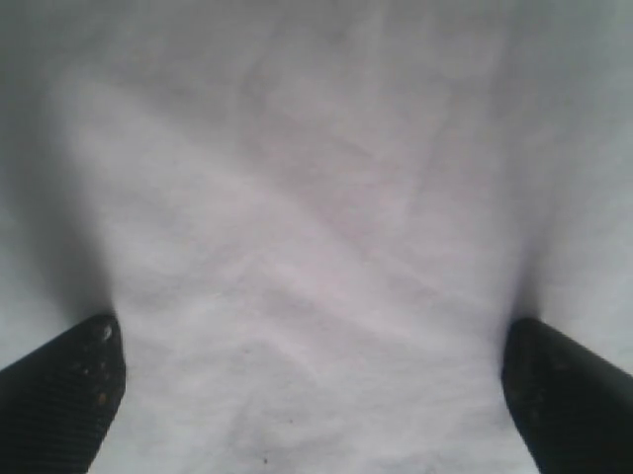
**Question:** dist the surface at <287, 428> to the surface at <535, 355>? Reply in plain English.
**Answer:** My estimate is 61mm.

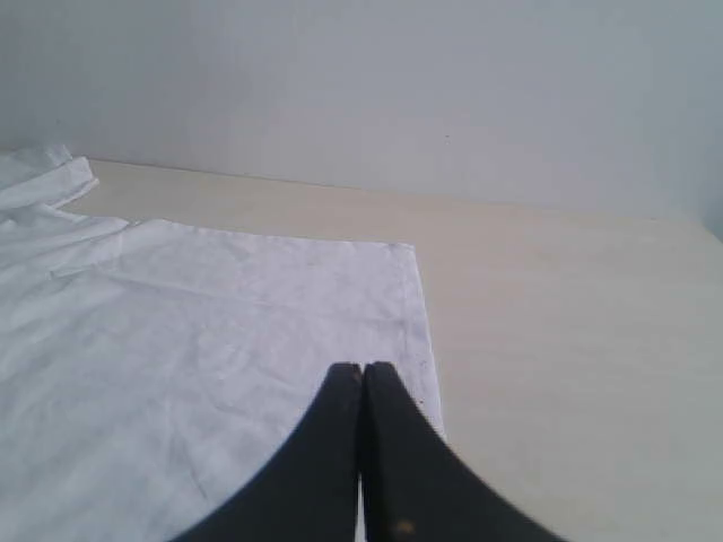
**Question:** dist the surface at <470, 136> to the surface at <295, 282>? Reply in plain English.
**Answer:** My estimate is 286mm.

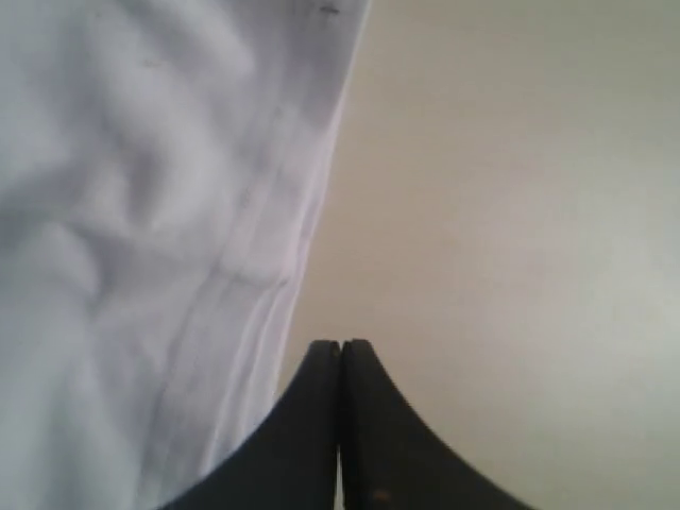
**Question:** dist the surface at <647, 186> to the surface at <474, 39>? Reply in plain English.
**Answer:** My estimate is 106mm.

